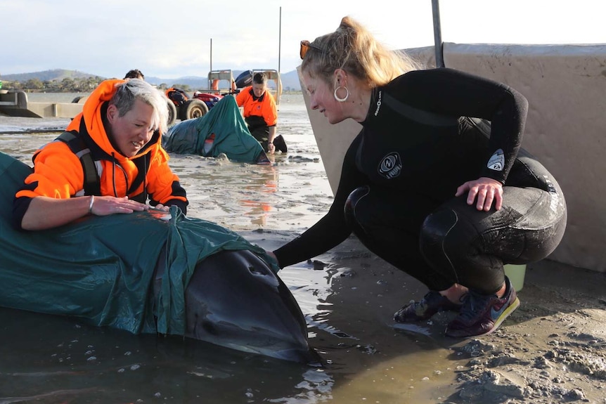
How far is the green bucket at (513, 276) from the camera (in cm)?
355.9
